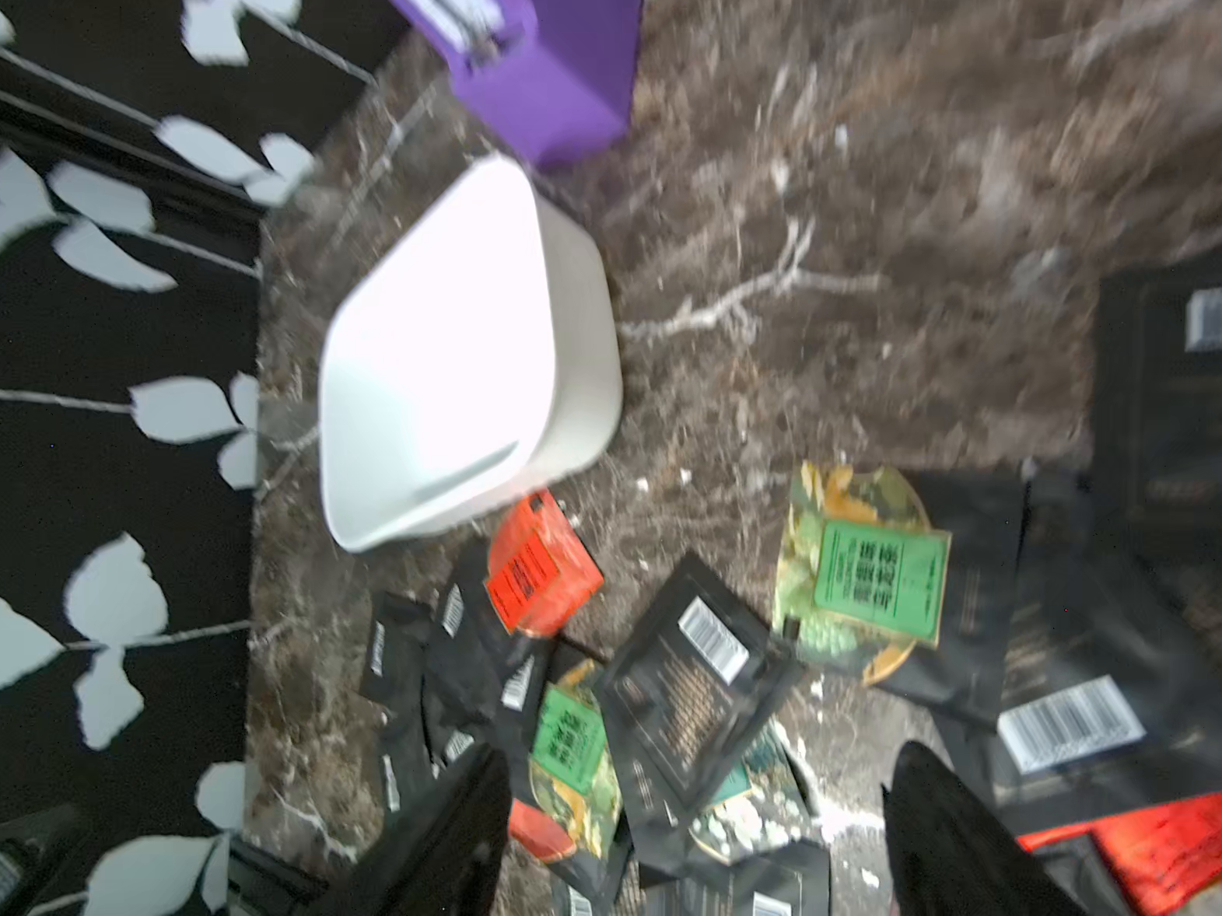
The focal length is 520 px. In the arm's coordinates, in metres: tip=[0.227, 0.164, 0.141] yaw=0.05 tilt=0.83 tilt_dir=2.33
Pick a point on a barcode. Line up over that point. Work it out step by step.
Barcode: at (1077, 723)
Where the gripper would land: (889, 643)
Error right in the image ≈ 0.057 m
Error up in the image ≈ -0.015 m
Image right, in the arm's axes = (cos(yaw), sin(yaw)) = (cos(0.05), sin(0.05)) = (0.999, 0.050)
Image up, in the arm's axes = (-sin(yaw), cos(yaw)) = (-0.050, 0.999)
Move = error right * image right + error up * image up = 0.057 * (0.999, 0.050) + (-0.015) * (-0.050, 0.999) = (0.058, -0.012) m
Goal = tip + move = (0.227, 0.164) + (0.058, -0.012) = (0.285, 0.152) m
Distance to move = sqrt(0.058^2 + (-0.012)^2) = 0.059 m
Lined up already (within 0.02 m)? 0.059 >= 0.02, so no
